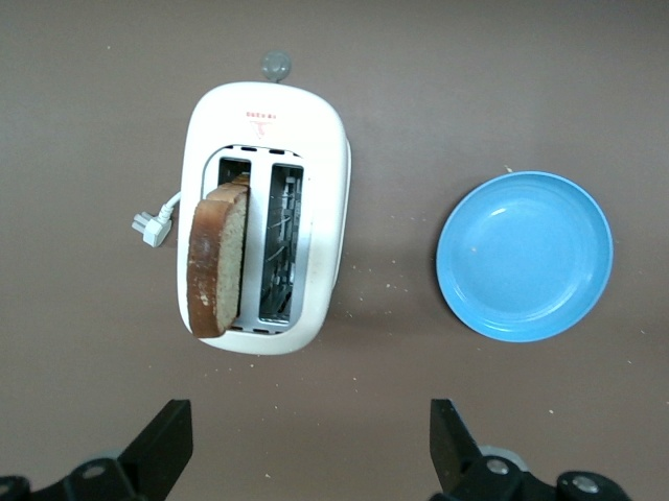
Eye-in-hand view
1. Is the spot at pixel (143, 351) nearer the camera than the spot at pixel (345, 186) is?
no
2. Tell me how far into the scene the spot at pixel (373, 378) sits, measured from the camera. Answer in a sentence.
The distance between the lens and the spot at pixel (373, 378) is 0.512 m.
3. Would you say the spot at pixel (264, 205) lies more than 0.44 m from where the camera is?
no
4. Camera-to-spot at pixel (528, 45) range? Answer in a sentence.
The range from the camera to the spot at pixel (528, 45) is 0.443 m.
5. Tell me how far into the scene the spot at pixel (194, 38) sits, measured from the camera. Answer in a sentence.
The z-distance from the camera to the spot at pixel (194, 38) is 0.448 m.
